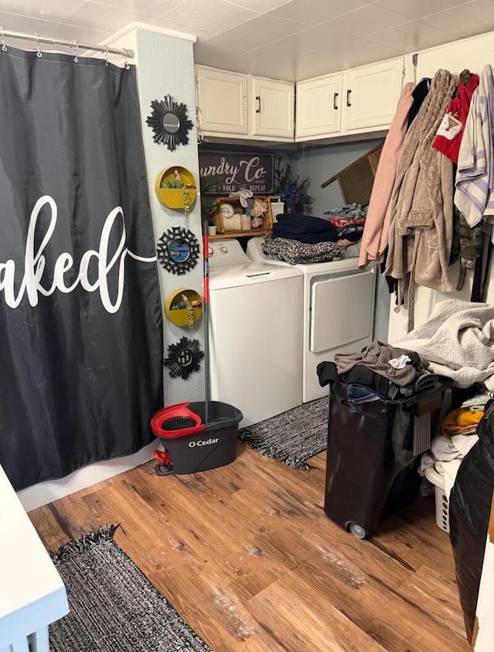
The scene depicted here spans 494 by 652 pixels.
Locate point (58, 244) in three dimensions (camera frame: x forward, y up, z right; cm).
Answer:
(201, 35, -80)

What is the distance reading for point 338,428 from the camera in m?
1.89

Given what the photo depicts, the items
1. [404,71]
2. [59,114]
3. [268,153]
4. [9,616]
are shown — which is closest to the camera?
[9,616]

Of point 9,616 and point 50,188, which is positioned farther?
point 50,188

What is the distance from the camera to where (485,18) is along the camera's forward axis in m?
2.05

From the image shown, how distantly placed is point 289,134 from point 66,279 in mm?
1867

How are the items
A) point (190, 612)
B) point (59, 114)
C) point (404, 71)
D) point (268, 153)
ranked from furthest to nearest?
point (268, 153) → point (404, 71) → point (59, 114) → point (190, 612)

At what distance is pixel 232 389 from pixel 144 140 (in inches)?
54.3

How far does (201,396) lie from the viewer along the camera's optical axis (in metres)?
2.69

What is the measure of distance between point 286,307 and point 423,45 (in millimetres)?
1528

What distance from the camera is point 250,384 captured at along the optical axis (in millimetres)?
2785

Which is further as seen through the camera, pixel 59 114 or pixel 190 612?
pixel 59 114

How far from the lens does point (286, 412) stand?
303 centimetres

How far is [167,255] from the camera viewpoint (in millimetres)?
2375

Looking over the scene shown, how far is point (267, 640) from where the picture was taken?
1.52 metres

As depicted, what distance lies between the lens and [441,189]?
2.07 metres

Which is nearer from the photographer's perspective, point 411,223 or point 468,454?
point 468,454

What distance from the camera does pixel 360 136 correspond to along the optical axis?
320 cm

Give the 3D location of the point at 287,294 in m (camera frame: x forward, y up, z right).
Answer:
(2.83, 0.19, 0.24)

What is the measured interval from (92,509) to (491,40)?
2.80m

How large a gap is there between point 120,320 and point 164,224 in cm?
52

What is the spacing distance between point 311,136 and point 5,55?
1.89 m

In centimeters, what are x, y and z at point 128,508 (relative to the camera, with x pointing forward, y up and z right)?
(217, -83, -54)
